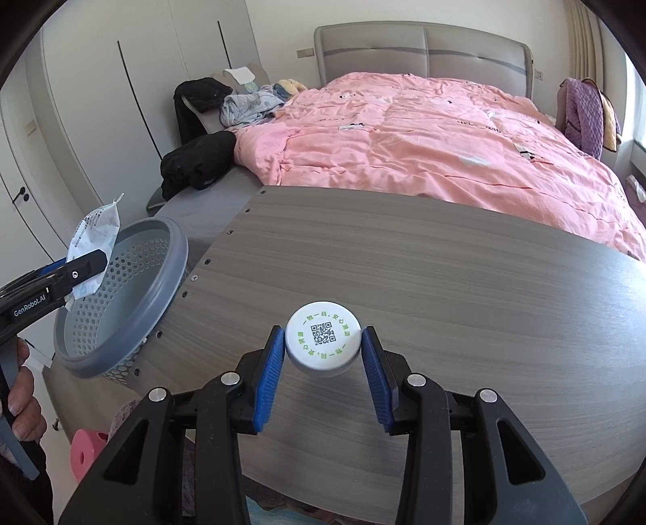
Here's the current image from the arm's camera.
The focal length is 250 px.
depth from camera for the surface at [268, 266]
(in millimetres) It's roughly 235 mm from the lens.
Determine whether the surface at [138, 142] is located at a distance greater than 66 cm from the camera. Yes
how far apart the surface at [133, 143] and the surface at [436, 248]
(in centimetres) Roughly 165.2 cm in a straight line.
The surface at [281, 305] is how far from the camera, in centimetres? It's 20.3 cm away.
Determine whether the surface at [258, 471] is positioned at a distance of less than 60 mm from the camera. No
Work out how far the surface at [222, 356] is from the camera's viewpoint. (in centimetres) The surface at [222, 356] sits about 17.9 cm away.
